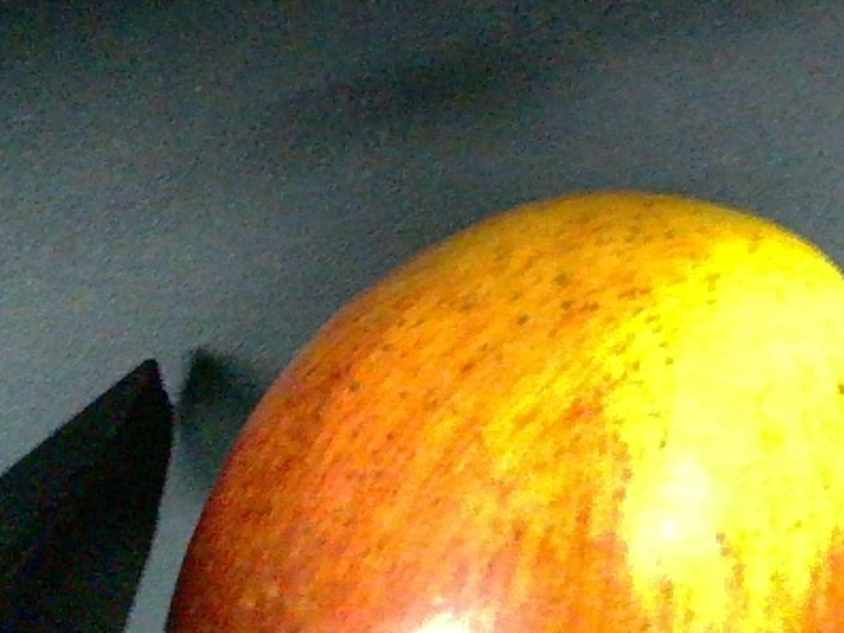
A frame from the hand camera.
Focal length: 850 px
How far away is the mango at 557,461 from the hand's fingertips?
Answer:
~1.6 in
